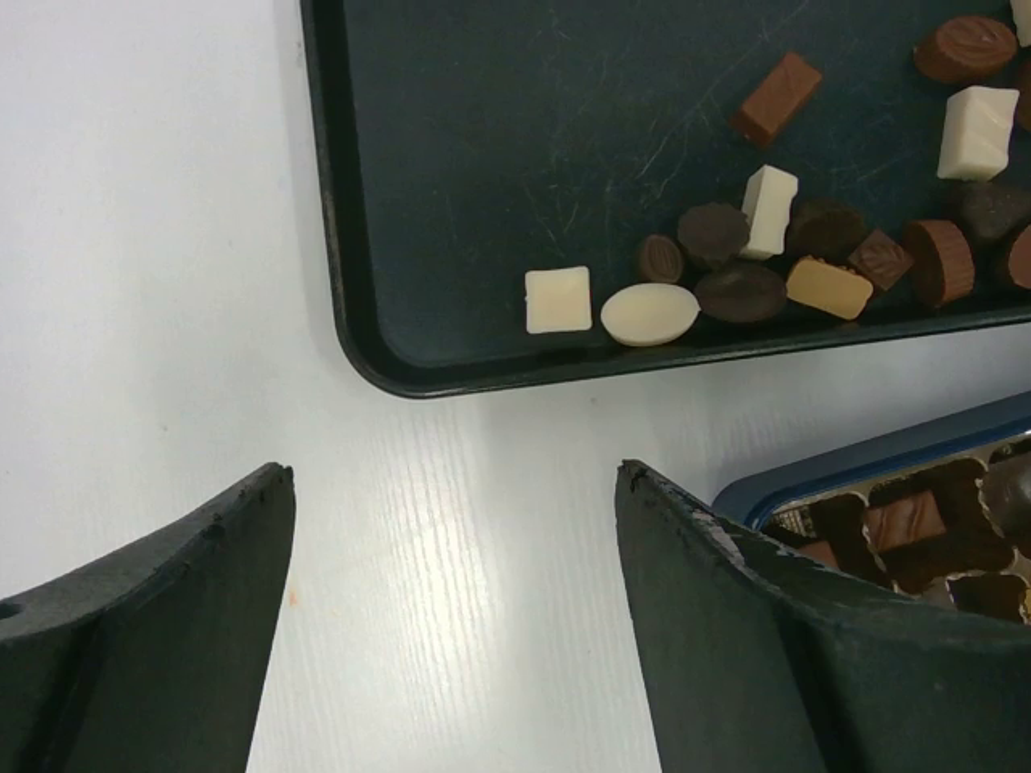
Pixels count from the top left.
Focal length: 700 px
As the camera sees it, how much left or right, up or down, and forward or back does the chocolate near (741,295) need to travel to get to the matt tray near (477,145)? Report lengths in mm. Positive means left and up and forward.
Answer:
(109, 74, 35)
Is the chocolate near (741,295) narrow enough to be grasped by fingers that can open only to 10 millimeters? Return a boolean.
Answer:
false
